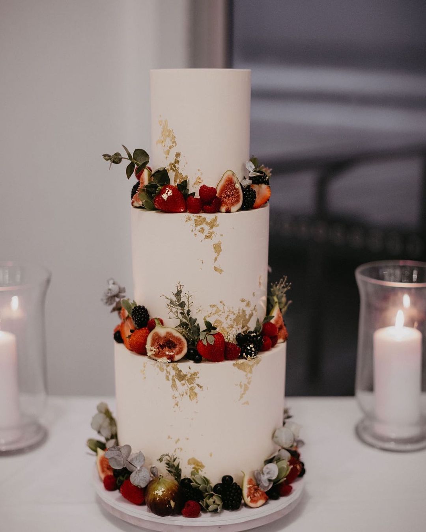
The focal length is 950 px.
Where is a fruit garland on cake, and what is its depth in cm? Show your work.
Pixel: (196, 484)
Opposite edges: (97, 468), (300, 477)
Size in the image = sqrt((300 - 97)^2 + (477 - 468)^2) = 203 px
True size: about 26.7 cm
Distance from the camera = focal length * true size / size in the image = 950 * 26.7 / 203 = 125.0 cm
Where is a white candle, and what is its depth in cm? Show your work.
Pixel: (397, 379)
Opposite edges: (397, 437), (399, 310)
Size in the image = sqrt((399 - 397)^2 + (437 - 310)^2) = 127 px
True size: about 19.5 cm
Distance from the camera = focal length * true size / size in the image = 950 * 19.5 / 127 = 145.9 cm
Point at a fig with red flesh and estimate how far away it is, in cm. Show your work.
Pixel: (165, 344)
Opposite edges: (148, 334), (184, 355)
Size in the image = sqrt((184 - 148)^2 + (355 - 334)^2) = 42 px
True size: about 5.3 cm
Distance from the camera = focal length * true size / size in the image = 950 * 5.3 / 42 = 119.9 cm
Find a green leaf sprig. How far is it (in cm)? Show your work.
Pixel: (184, 314)
Opposite edges: (176, 284), (194, 346)
Size in the image = sqrt((194 - 176)^2 + (346 - 284)^2) = 65 px
True size: about 8.2 cm
Distance from the camera = focal length * true size / size in the image = 950 * 8.2 / 65 = 119.8 cm
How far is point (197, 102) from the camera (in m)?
1.200
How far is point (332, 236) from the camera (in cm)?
193.7
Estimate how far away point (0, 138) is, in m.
1.860
